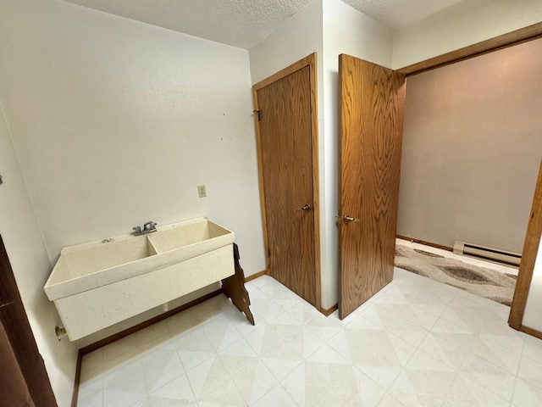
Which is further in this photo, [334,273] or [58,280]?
[334,273]

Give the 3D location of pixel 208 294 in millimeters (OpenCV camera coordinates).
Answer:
(-592, 867, 2109)

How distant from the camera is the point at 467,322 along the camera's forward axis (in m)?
1.64

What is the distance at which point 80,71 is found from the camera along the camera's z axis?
4.52 ft

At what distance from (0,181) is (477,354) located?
2.71 meters

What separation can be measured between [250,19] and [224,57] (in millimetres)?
428

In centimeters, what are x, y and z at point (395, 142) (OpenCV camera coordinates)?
(106, -52, 187)

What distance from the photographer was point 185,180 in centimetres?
183

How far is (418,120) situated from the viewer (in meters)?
2.87

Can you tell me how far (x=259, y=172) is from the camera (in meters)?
2.22

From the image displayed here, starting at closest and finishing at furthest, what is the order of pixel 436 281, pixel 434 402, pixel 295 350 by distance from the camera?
1. pixel 434 402
2. pixel 295 350
3. pixel 436 281

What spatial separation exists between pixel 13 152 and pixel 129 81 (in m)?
0.78

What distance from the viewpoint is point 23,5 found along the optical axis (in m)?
1.21

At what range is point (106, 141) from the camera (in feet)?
4.93

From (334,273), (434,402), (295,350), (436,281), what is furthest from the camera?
(436,281)

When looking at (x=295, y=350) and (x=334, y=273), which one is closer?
(x=295, y=350)

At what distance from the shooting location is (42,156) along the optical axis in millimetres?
1334

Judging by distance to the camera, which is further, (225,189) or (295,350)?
(225,189)

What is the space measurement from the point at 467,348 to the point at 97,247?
8.33 ft

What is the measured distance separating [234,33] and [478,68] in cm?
257

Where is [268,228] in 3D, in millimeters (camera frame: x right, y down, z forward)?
(-22, 260, 2309)

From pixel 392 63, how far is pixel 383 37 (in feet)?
0.74

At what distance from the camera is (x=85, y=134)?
144 centimetres
